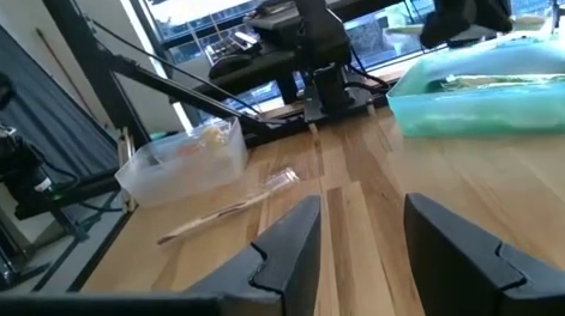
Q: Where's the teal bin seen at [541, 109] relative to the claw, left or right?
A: right
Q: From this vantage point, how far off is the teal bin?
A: about 45.1 cm
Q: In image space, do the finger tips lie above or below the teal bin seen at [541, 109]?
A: below
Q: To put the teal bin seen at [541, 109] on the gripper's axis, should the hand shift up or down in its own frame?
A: down
